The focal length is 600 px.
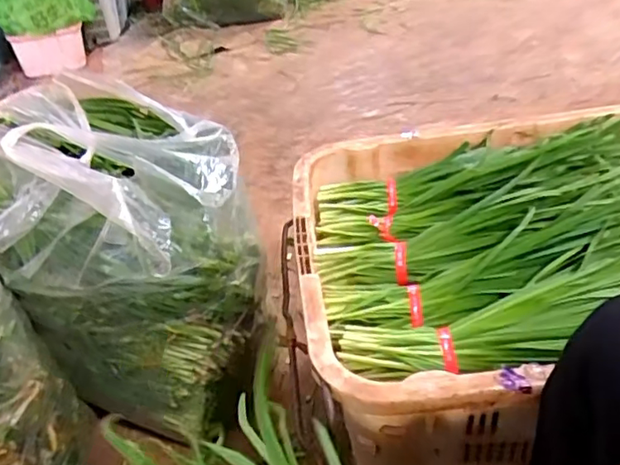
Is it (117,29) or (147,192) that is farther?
(117,29)

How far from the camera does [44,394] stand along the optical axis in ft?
2.443

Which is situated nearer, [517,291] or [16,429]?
[517,291]

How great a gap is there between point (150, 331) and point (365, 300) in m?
0.303

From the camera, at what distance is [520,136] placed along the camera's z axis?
0.792m

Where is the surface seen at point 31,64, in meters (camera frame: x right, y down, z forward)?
(-1.014, -0.609, 2.141)

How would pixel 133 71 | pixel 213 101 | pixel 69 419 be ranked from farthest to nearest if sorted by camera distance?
pixel 133 71
pixel 213 101
pixel 69 419

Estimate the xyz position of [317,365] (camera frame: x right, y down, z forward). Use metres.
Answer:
(0.007, 0.124, 0.559)

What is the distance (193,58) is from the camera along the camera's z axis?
2121 millimetres

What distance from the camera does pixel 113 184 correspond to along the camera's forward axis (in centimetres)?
74.8

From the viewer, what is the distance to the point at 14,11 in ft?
6.663

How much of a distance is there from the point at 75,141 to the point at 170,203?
172mm

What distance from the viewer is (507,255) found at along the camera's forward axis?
642 millimetres

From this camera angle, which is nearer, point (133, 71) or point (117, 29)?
point (133, 71)

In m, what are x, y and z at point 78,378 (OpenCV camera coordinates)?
(-0.339, 0.214, 0.864)

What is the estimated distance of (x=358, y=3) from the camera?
238.7cm

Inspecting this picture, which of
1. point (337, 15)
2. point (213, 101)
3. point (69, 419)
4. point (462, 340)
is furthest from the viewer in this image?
point (337, 15)

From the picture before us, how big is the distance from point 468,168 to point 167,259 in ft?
1.338

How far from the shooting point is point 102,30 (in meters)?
2.322

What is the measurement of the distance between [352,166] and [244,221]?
6.95 inches

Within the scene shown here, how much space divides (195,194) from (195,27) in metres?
1.727

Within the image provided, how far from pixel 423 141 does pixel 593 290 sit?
1.162ft

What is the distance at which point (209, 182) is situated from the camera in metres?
0.812
